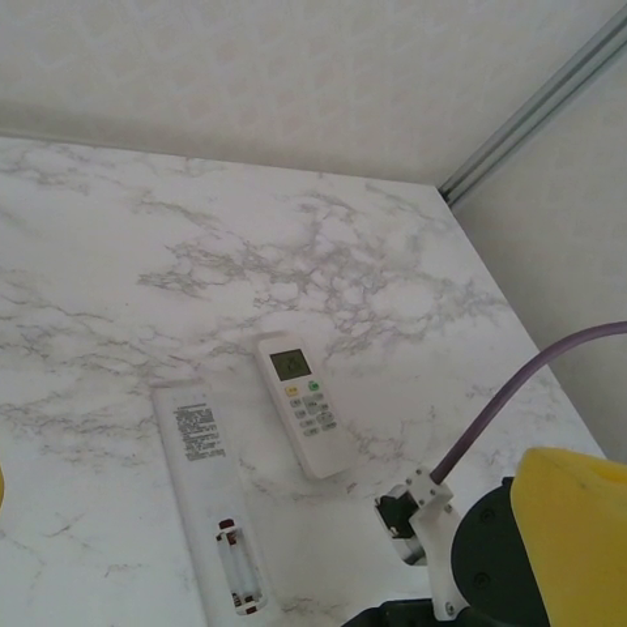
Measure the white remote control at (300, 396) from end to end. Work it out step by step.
Actual span ≈ 13.5 cm
Edges: (271, 333), (336, 472)
Apparent span = √((336 − 271)² + (472 − 333)²) = 153 px
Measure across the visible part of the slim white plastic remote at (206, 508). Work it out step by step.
Actual span ≈ 4.5 cm
Edges: (182, 516), (242, 498)
Apparent span = √((242 − 182)² + (516 − 498)²) = 63 px
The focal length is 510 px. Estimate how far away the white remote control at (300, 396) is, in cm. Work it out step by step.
Depth = focal length × actual span / apparent span = 510 × 13.5 / 153 = 45.0 cm
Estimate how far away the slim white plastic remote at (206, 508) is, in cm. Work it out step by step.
Depth = focal length × actual span / apparent span = 510 × 4.5 / 63 = 36.4 cm
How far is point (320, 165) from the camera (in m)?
0.712
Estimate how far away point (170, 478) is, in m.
0.377
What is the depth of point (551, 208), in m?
0.752
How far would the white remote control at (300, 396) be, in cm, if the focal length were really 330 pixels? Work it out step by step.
Depth = focal length × actual span / apparent span = 330 × 13.5 / 153 = 29.1 cm
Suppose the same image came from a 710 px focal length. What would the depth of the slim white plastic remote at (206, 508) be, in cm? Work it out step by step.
Depth = focal length × actual span / apparent span = 710 × 4.5 / 63 = 50.7 cm
